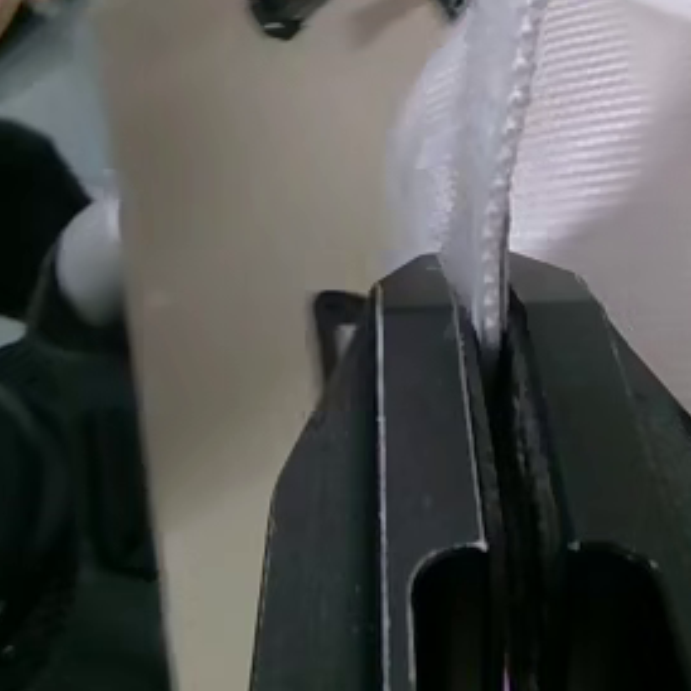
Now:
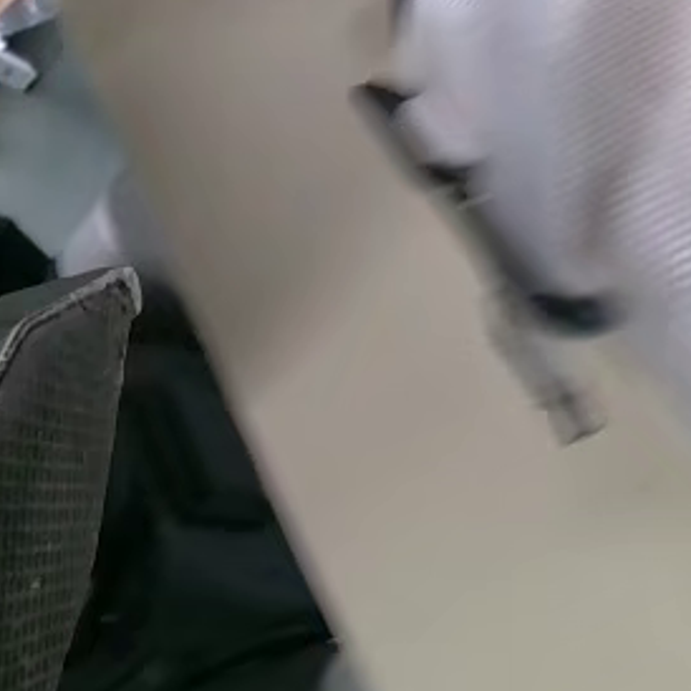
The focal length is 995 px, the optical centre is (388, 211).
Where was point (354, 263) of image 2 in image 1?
hidden
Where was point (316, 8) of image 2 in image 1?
[358, 103]
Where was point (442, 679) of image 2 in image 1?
out of view
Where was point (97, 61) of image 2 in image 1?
[127, 82]
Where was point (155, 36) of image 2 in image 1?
[191, 75]
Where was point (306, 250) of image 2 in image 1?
[279, 374]
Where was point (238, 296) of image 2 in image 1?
[200, 397]
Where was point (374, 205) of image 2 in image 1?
hidden
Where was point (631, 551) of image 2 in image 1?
out of view
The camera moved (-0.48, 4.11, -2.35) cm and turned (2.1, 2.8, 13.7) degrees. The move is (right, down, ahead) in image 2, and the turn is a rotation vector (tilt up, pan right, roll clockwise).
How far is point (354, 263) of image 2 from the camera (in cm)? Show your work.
Same point in image 1: hidden, so can't triangulate
Depth by eye ≈ 23.5 cm
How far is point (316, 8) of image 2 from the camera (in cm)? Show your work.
Same point in image 1: (358, 103)
Lens distortion: small
Without the rotation = (358, 103) rotated by (-2.1, -2.8, -13.7) degrees = (289, 155)
Disparity in y = 155 - 8 = 147 px
Pixels from centre = 155 - 211 = -56 px
Depth = (focal length · move down - pixels from centre · move ahead) / disparity = (995 · 4.11 - (-56) · (-2.35)) / 147 = (4089.45 - 131.6) / 147 = 3957.85 / 147 = 26.9 cm
